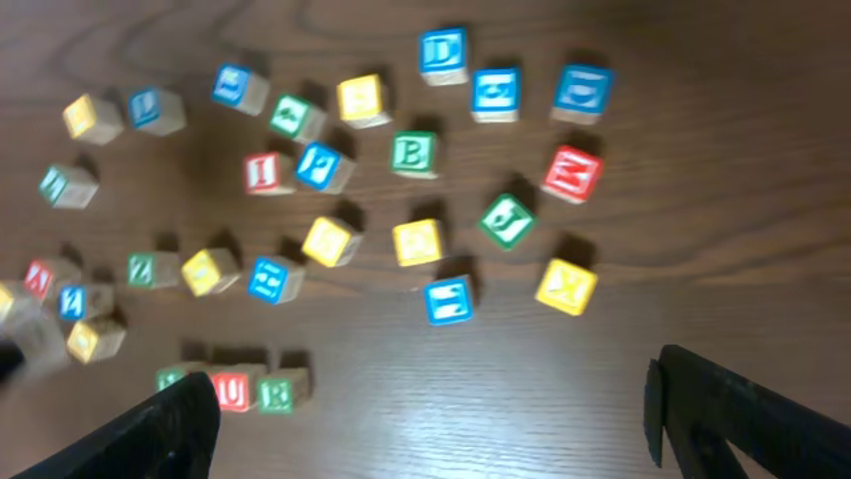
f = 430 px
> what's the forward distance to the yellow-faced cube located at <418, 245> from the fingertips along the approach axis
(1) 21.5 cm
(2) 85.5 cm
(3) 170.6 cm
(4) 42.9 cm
1
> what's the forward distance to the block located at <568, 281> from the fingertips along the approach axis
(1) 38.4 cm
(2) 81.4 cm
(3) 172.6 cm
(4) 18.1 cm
4
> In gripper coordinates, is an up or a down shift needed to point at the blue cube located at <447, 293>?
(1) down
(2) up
1
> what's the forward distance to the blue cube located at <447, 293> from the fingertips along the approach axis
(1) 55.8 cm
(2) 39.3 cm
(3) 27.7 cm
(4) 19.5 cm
4
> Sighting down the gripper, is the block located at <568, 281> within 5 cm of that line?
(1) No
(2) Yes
1
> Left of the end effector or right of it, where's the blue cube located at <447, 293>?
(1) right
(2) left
1
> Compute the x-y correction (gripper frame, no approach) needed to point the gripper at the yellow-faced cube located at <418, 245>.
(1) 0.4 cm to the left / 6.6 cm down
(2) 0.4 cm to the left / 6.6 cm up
1
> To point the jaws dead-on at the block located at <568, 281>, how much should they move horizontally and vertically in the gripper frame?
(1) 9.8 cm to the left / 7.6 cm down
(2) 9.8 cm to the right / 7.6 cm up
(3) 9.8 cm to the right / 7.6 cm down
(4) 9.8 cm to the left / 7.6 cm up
3
